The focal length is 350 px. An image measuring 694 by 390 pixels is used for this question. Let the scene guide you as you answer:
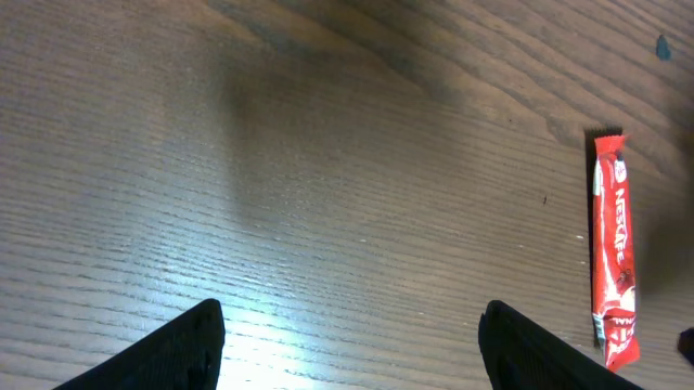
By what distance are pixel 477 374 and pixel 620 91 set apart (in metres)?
0.20

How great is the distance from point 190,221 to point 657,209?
297 mm

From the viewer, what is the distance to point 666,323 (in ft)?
0.83

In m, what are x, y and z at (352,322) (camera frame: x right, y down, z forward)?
(0.002, 0.071, 0.198)

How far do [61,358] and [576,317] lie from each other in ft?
0.97

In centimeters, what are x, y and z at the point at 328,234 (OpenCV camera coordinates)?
(-1.2, 2.1, 18.9)

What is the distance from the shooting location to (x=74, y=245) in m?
0.16

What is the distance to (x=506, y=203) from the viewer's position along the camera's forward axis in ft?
0.69

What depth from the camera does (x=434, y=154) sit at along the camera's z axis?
0.646 feet

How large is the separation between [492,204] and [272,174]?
129 mm

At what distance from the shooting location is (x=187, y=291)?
17.5 centimetres

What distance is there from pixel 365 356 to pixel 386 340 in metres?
0.01

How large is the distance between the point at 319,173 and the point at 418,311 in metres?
0.10

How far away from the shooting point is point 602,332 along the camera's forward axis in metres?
0.24

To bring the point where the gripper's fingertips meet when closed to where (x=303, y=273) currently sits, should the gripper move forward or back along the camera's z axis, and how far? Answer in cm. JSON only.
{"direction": "forward", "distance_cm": 9.3}

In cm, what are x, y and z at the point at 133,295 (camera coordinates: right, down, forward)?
(-10.5, 4.9, 17.0)

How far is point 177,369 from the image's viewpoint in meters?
0.07

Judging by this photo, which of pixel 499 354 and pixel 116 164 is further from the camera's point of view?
pixel 116 164

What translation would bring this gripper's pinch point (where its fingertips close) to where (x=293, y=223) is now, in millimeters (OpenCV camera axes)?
(-28, -19, 88)

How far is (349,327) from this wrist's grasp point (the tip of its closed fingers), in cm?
11.0

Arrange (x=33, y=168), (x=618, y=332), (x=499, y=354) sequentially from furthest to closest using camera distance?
(x=618, y=332)
(x=33, y=168)
(x=499, y=354)

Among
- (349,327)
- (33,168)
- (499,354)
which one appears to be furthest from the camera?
(349,327)

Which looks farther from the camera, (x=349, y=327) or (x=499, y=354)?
(x=349, y=327)

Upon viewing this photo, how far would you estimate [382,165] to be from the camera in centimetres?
19.1

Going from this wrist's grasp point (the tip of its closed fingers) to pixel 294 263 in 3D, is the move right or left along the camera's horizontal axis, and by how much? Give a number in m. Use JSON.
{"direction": "left", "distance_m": 0.028}

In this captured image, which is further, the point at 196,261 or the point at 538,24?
the point at 538,24

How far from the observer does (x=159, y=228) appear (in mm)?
169
